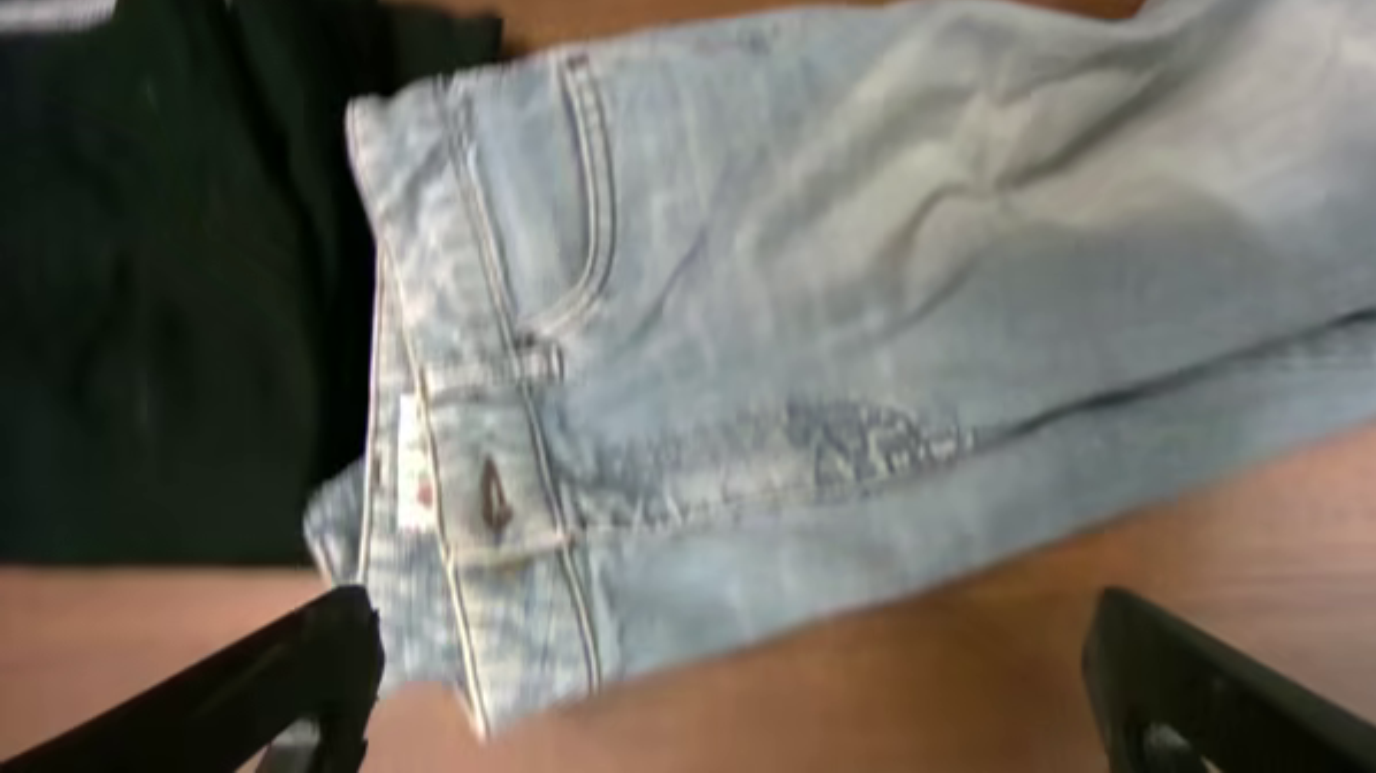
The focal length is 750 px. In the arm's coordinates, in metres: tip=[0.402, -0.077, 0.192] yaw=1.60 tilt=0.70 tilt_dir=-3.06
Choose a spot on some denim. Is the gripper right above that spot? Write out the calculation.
Denim: at (870, 286)
Where the gripper would land: (756, 573)
Offset right in the image ≈ 0.043 m
Offset up in the image ≈ 0.106 m
Image right, in the arm's axes = (cos(yaw), sin(yaw)) = (cos(1.60), sin(1.60)) = (-0.029, 1.000)
Image up, in the arm's axes = (-sin(yaw), cos(yaw)) = (-1.000, -0.029)
Move = offset right · image right + offset up · image up = 0.043 · (-0.029, 1.000) + 0.106 · (-1.000, -0.029) = (-0.107, 0.040) m
New position = tip + move = (0.402, -0.077) + (-0.107, 0.040) = (0.295, -0.037) m
Length of the move = √((-0.107)² + 0.040²) = 0.114 m
Lined up (within 0.02 m)? 0.114 ≥ 0.02, so no
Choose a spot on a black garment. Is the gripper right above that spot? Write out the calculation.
Black garment: at (187, 245)
Where the gripper would land: (756, 573)
Offset right in the image ≈ -0.224 m
Offset up in the image ≈ 0.122 m
Image right, in the arm's axes = (cos(yaw), sin(yaw)) = (cos(1.60), sin(1.60)) = (-0.029, 1.000)
Image up, in the arm's axes = (-sin(yaw), cos(yaw)) = (-1.000, -0.029)
Move = offset right · image right + offset up · image up = -0.224 · (-0.029, 1.000) + 0.122 · (-1.000, -0.029) = (-0.116, -0.228) m
New position = tip + move = (0.402, -0.077) + (-0.116, -0.228) = (0.286, -0.305) m
Length of the move = √((-0.116)² + (-0.228)²) = 0.256 m
Lined up (within 0.02 m)? 0.256 ≥ 0.02, so no
